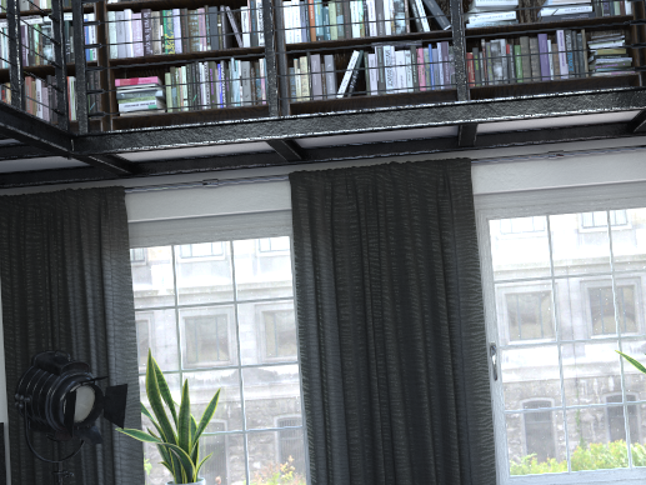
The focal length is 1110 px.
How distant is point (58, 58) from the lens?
4.94 meters

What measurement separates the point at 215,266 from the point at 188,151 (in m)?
0.70

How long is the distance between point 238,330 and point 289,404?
0.48 m

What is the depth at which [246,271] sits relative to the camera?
19.6 feet

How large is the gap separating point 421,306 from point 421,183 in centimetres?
63

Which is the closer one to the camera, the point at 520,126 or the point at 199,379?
the point at 520,126

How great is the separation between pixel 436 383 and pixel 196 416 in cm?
132

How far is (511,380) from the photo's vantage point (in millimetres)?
5781

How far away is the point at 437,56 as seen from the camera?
560 cm

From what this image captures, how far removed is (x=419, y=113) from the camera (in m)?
4.83

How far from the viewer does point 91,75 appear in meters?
5.69

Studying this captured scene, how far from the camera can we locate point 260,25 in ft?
18.4

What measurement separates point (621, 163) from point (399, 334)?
1.45m

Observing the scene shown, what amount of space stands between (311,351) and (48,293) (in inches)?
54.7

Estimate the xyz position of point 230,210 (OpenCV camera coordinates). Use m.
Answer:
(-0.48, -0.17, 5.84)

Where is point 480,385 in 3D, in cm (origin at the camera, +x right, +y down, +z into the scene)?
(80, 72, 556)

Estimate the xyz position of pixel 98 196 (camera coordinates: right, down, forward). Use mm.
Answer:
(-1160, -237, 5826)

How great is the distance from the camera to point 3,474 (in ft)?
18.8

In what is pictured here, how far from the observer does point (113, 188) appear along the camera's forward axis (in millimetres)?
5819
